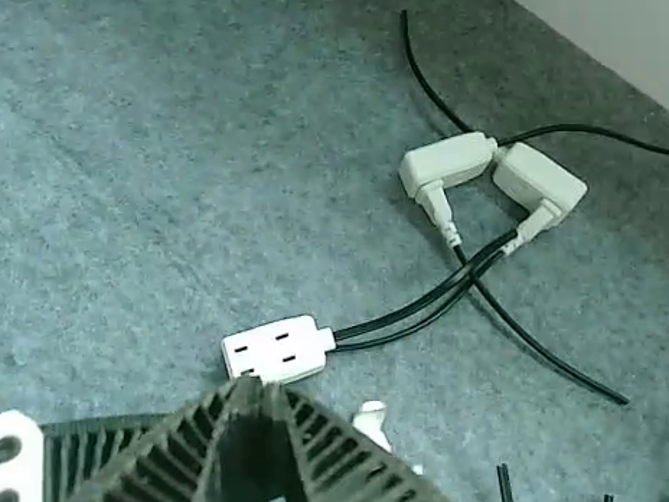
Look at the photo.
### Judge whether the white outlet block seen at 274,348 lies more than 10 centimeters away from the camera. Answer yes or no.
yes

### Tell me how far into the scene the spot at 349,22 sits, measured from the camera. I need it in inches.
Close to 17.6 inches.

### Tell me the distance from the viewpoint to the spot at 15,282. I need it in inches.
13.7 inches from the camera.

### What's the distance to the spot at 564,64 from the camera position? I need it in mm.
455 millimeters from the camera.

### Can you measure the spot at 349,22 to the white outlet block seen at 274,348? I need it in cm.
Around 24.0 centimeters, point to point.

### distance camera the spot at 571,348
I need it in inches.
The camera is 14.8 inches from the spot at 571,348.

